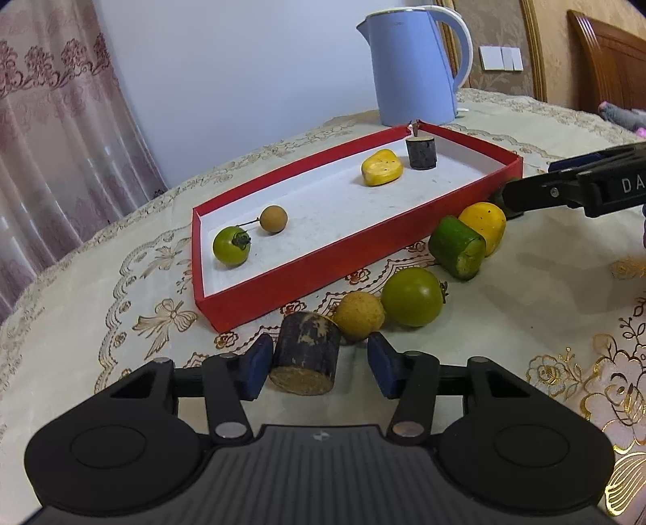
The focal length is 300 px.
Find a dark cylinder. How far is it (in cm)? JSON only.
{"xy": [306, 354], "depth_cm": 13.1}
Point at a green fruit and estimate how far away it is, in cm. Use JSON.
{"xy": [414, 294], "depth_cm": 15.6}
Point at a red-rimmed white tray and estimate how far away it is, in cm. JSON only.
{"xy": [344, 225], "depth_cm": 27.2}
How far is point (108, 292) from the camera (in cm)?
30.4
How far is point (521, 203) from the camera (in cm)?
14.8
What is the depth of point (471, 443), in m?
0.052
